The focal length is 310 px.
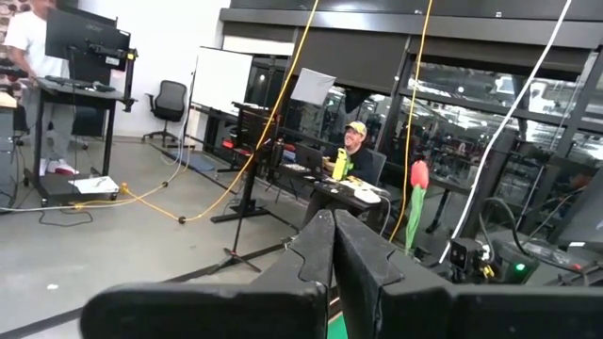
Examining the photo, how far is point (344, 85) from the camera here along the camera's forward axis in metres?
3.698

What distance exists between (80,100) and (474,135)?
3657 millimetres

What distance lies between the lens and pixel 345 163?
2.473 m

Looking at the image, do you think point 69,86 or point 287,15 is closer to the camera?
point 69,86

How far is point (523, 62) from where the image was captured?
8.925ft

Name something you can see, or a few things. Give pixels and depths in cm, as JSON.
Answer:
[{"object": "whiteboard", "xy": [221, 80], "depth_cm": 434.5}]

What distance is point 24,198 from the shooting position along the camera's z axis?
7.865 feet

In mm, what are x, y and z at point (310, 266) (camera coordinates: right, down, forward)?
(1, 20, 66)

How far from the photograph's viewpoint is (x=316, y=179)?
7.467 feet

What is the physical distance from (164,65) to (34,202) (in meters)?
3.059

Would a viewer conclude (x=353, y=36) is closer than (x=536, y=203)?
No

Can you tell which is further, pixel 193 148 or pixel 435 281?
pixel 193 148

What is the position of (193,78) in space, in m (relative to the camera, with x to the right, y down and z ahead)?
(-1.695, -1.439, 4.645)

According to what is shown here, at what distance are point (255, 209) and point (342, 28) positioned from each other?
2.341 meters

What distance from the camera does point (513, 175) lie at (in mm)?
3060

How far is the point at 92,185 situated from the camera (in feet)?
8.656

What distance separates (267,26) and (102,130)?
2.634 metres

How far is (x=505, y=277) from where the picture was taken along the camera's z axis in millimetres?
516
